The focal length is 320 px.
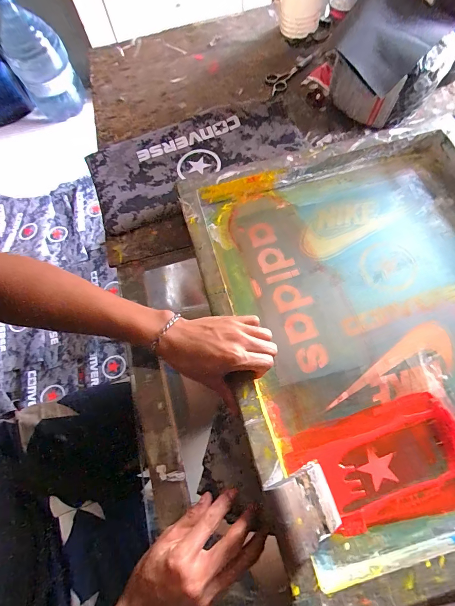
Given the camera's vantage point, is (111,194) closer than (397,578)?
No

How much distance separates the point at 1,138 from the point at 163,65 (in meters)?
1.267

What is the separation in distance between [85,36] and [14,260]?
1.595 m

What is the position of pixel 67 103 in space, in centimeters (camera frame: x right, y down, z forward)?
(-74.1, -92.2, 150.5)

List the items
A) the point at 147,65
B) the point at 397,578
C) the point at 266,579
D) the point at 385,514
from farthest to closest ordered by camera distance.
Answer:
the point at 147,65
the point at 266,579
the point at 385,514
the point at 397,578

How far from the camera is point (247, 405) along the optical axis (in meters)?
0.365

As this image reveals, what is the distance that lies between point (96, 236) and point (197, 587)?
1.202m

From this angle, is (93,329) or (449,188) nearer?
(93,329)

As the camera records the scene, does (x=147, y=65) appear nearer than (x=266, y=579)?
No

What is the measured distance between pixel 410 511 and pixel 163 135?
67.1 cm

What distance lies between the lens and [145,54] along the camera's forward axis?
705 millimetres

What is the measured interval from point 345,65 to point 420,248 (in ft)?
1.086

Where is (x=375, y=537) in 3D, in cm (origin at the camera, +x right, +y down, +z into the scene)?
(15.8, 25.1, 34.0)

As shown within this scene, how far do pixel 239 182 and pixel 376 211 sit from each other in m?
0.220

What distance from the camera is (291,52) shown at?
0.665 metres

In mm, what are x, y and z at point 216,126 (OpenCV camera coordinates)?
(-19, -326, 599)

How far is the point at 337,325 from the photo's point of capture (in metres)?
0.433

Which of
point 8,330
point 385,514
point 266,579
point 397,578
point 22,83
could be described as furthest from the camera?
point 22,83

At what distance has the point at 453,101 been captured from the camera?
0.592m

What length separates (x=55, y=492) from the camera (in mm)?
422

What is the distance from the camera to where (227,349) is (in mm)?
346

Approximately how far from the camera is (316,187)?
0.538 metres

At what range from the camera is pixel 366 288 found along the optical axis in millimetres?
452
